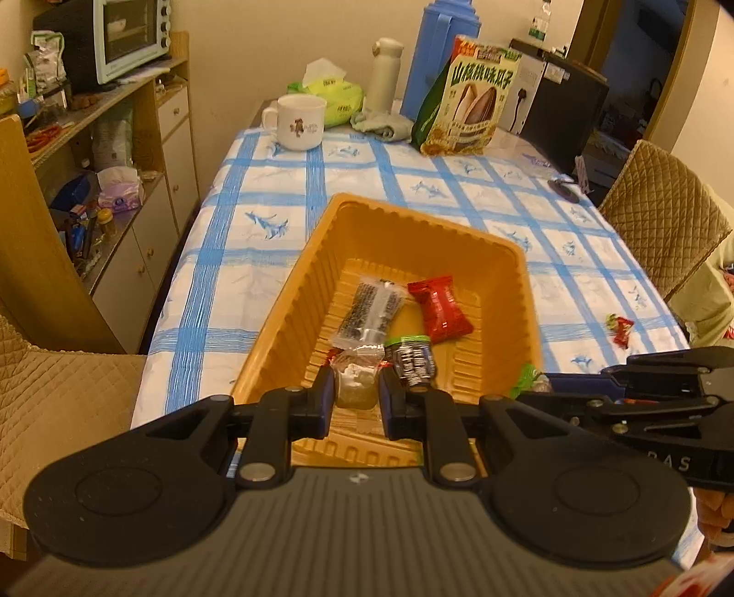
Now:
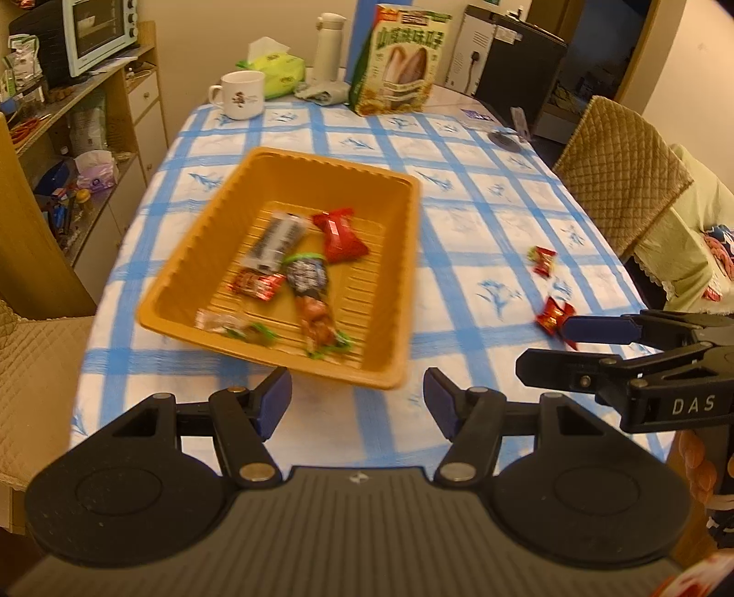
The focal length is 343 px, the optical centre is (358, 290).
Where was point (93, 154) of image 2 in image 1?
[117, 170]
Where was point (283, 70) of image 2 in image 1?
[340, 98]
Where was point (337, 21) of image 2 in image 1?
[395, 48]
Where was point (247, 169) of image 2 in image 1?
[333, 221]
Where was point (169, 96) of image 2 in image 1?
[199, 114]
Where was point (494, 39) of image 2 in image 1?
[543, 78]
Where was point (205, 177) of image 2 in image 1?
[265, 219]
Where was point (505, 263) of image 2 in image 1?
[590, 334]
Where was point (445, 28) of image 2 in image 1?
[514, 67]
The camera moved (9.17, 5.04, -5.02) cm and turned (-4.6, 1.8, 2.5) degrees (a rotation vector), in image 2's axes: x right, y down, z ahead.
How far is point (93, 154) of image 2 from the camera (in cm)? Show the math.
Match in image 1: (117, 170)
Lens distortion: too large to triangulate
Depth by eye ≈ 77.9 cm
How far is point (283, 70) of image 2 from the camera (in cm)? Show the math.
Match in image 1: (340, 98)
Lens distortion: too large to triangulate
Depth by eye ≈ 61.8 cm
